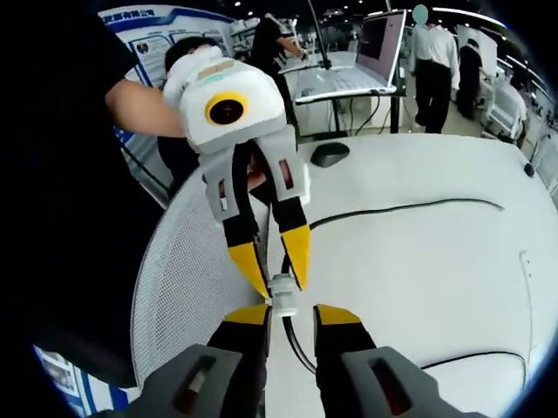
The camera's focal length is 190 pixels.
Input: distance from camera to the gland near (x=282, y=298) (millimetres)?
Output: 120 millimetres.
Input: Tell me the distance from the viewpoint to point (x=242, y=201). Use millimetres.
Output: 141 millimetres.
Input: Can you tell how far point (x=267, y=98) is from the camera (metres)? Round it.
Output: 0.10 metres.
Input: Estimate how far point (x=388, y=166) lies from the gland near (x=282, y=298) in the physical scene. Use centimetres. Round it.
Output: 39 centimetres.
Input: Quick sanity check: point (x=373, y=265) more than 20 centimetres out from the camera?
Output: Yes.
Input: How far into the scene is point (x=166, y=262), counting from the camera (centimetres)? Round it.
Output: 22 centimetres.
